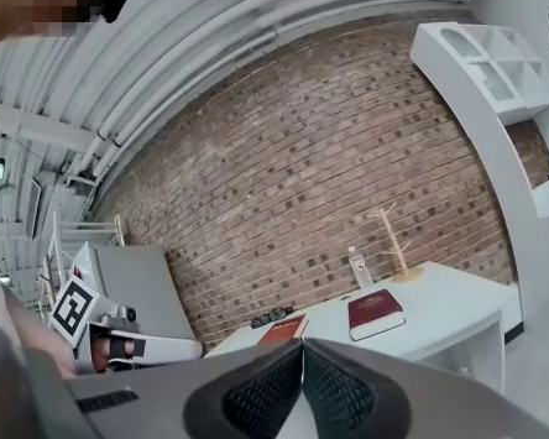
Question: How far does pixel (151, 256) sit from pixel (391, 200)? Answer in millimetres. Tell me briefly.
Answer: The distance separating pixel (391, 200) and pixel (151, 256) is roughly 1561mm.

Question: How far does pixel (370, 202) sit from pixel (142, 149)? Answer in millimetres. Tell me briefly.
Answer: The distance separating pixel (142, 149) and pixel (370, 202) is roughly 2030mm.

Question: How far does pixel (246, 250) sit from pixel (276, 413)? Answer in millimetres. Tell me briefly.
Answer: The distance separating pixel (276, 413) and pixel (246, 250) is roughly 1090mm.

